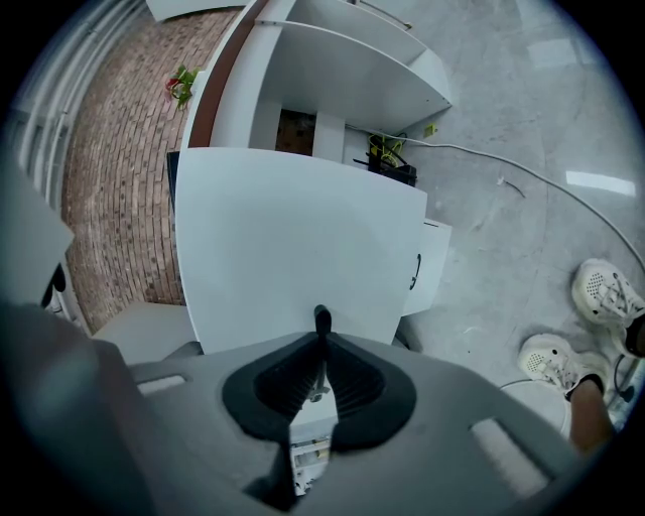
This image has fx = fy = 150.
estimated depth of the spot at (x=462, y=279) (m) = 0.456
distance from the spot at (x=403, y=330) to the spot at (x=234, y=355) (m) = 0.869
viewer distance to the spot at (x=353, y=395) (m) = 0.069
